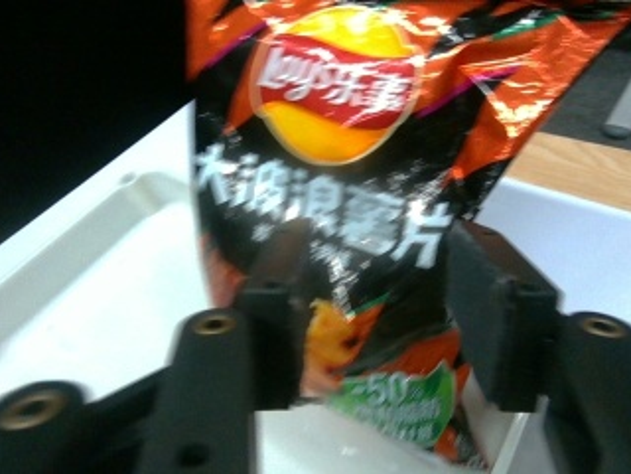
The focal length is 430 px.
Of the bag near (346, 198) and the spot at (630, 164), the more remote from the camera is the spot at (630, 164).
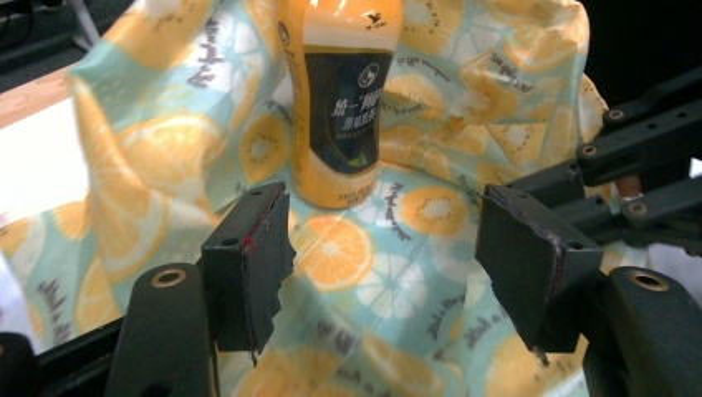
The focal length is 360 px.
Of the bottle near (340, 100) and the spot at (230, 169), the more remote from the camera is the spot at (230, 169).
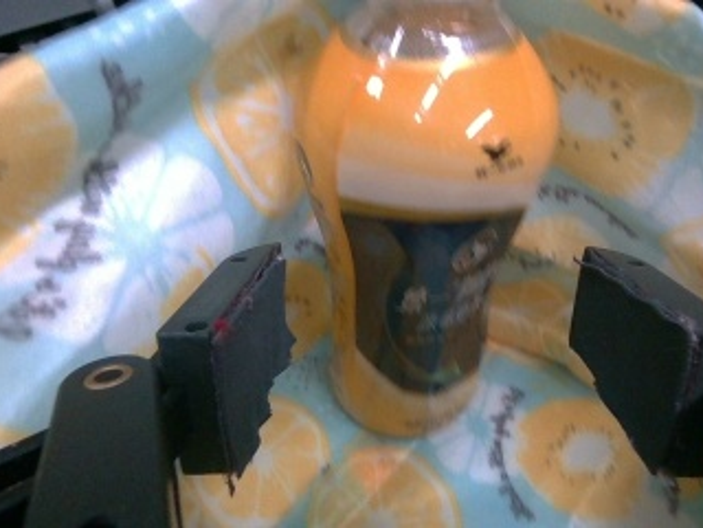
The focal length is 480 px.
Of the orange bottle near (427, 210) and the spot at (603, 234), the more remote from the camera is the spot at (603, 234).
